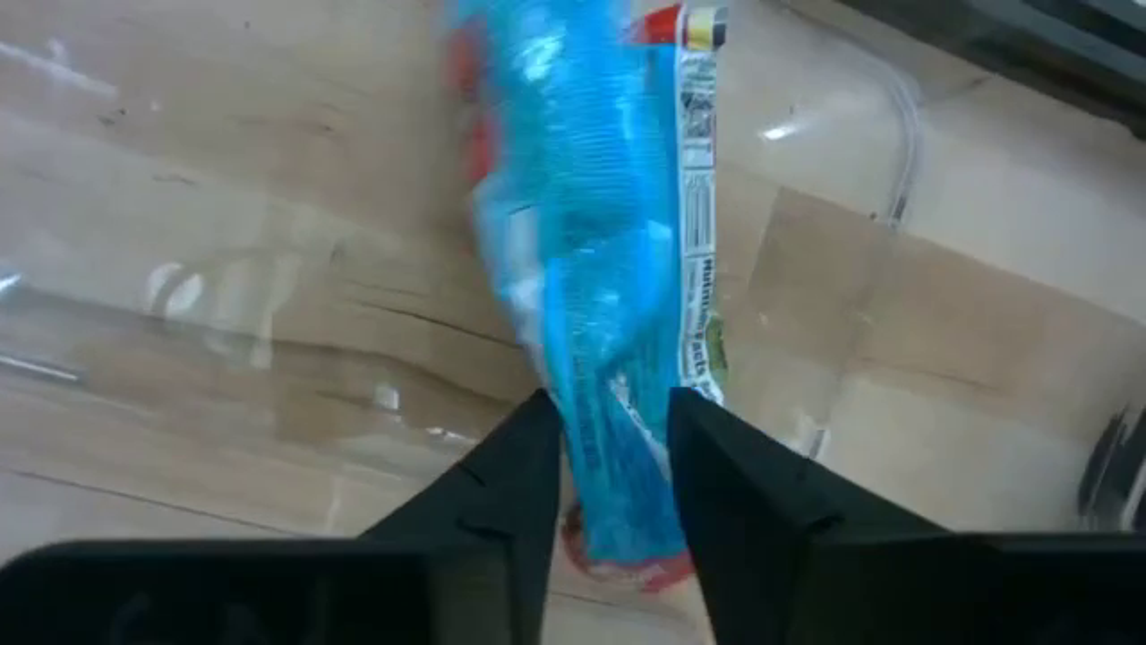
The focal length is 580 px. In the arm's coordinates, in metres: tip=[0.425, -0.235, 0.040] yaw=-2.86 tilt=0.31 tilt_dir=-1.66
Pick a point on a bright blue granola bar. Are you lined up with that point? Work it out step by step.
Bright blue granola bar: at (591, 233)
Going straight down, the gripper lands at: (629, 422)
Error right in the image ≈ -0.008 m
Error up in the image ≈ 0.035 m
Image right, in the arm's axes = (cos(yaw), sin(yaw)) = (cos(-2.86), sin(-2.86)) = (-0.961, -0.278)
Image up, in the arm's axes = (-sin(yaw), cos(yaw)) = (0.278, -0.961)
Move = error right × image right + error up × image up = -0.008 × (-0.961, -0.278) + 0.035 × (0.278, -0.961) = (0.017, -0.031) m
Target = tip + move = (0.425, -0.235) + (0.017, -0.031) = (0.442, -0.266) m
Length of the move = √(0.017² + (-0.031)²) = 0.035 m
Lined up (within 0.02 m)? 0.035 ≥ 0.02, so no
